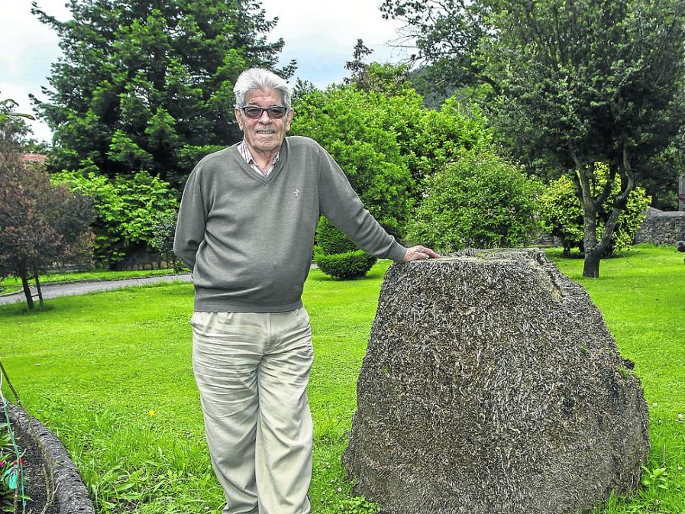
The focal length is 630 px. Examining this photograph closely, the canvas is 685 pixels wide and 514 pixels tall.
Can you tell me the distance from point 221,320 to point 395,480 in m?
1.24

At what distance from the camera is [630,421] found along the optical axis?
330 centimetres

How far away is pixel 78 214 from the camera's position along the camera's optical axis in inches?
473

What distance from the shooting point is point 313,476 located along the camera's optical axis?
146 inches

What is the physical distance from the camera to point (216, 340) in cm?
286

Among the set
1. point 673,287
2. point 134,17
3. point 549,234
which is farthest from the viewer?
point 134,17

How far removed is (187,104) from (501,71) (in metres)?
16.4

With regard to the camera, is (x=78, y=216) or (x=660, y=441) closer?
(x=660, y=441)

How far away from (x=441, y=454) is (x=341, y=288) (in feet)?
33.7

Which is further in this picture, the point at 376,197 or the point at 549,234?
the point at 549,234

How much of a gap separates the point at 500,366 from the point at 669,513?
1.16 meters

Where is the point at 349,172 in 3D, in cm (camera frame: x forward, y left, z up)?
(1746, -20, 233)

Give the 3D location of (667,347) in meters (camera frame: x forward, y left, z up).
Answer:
(6.41, -3.42, -0.96)

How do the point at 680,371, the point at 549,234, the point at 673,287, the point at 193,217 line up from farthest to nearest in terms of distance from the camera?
the point at 549,234 > the point at 673,287 > the point at 680,371 > the point at 193,217

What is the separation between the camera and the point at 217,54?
87.7 ft

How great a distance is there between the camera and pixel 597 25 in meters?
11.5

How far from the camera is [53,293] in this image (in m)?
15.4

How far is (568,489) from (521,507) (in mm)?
252

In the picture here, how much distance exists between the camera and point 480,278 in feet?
10.2

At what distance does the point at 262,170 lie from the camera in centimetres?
294

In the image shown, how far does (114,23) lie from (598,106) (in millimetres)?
21541

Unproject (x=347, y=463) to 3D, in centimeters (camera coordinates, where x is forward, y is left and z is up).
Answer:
(361, -3, -118)

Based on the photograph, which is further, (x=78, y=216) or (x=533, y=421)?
(x=78, y=216)
